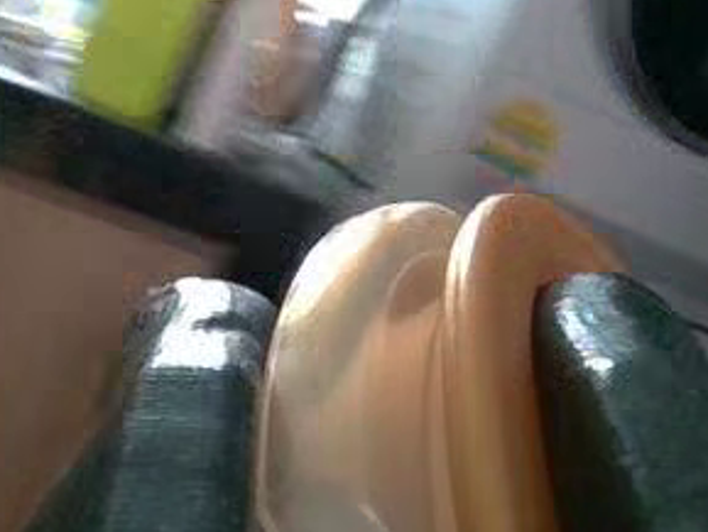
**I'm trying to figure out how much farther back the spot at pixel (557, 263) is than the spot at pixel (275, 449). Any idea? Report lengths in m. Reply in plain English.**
Looks like 0.023 m.

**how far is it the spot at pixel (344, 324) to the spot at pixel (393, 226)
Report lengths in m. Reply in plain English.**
~0.017 m

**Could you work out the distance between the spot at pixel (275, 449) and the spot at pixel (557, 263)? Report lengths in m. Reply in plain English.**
roughly 0.039 m

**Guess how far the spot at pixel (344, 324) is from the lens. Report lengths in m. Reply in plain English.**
Close to 0.089 m.

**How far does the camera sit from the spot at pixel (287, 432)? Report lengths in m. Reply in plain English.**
Estimated at 0.082 m.

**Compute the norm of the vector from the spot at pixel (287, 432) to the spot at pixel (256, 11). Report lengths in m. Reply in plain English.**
Roughly 1.085 m in a straight line.

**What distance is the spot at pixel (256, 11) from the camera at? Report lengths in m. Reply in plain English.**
I'd estimate 1.120 m.

